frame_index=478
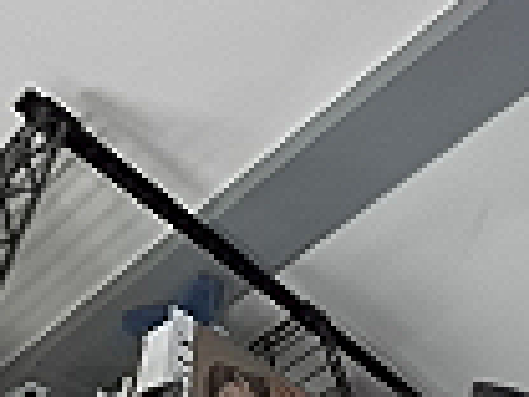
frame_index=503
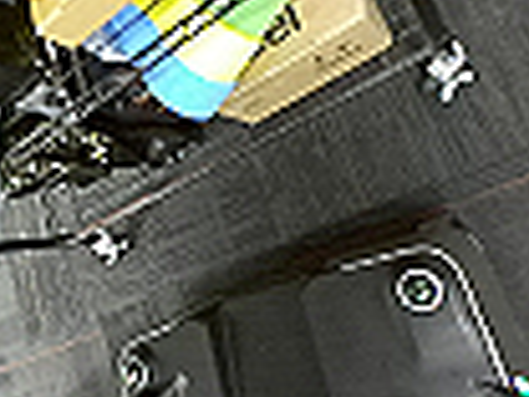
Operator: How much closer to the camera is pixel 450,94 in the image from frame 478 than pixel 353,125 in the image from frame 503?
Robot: 480 mm.
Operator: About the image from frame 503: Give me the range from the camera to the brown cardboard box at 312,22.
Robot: 586 mm.
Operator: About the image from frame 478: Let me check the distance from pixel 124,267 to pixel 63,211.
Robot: 107 mm.
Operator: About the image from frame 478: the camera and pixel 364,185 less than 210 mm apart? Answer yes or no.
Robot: No.
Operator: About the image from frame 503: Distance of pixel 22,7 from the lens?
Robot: 506 mm.
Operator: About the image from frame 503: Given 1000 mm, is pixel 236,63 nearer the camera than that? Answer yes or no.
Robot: Yes.
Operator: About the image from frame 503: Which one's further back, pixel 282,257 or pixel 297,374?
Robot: Pixel 282,257.
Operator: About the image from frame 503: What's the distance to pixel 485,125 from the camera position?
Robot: 814 mm.
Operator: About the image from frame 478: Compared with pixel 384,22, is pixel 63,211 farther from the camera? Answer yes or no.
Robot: Yes.
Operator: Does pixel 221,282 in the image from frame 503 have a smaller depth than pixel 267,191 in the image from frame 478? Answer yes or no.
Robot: No.
